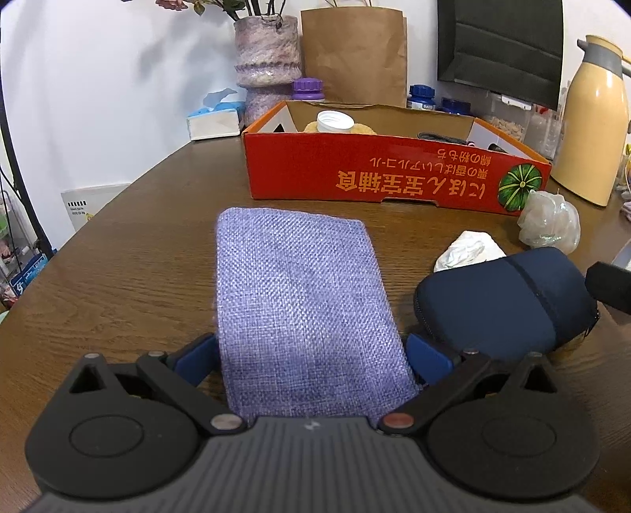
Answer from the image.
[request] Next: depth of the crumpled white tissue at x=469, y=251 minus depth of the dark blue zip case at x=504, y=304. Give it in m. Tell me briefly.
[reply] 0.064 metres behind.
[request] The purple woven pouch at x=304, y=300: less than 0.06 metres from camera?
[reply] No
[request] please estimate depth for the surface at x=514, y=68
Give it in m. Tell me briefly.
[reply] 0.369 metres from the camera.
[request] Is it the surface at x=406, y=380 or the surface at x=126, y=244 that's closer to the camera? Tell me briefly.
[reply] Looks like the surface at x=406, y=380.
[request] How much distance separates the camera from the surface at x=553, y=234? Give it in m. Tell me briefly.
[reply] Approximately 0.187 metres.
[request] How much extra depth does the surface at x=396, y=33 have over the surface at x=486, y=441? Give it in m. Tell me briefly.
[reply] By about 0.373 metres.
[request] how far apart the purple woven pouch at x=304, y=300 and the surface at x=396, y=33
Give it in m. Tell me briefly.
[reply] Estimated: 0.557 metres.
